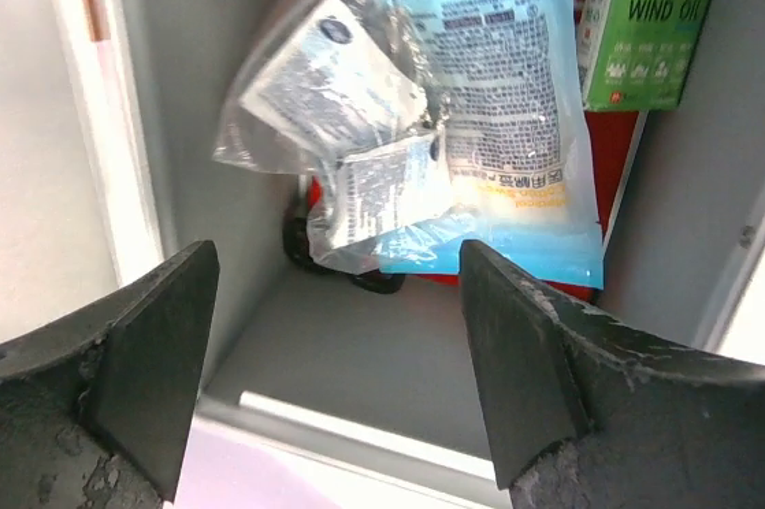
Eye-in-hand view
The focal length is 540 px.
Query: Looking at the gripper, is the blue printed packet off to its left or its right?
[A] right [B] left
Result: A
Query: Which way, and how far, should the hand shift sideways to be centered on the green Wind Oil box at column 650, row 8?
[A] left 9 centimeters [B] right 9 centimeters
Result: B
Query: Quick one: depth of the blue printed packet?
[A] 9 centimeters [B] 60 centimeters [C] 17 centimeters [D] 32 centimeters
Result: C
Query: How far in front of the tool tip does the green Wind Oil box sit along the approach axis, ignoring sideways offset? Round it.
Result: 6 centimeters
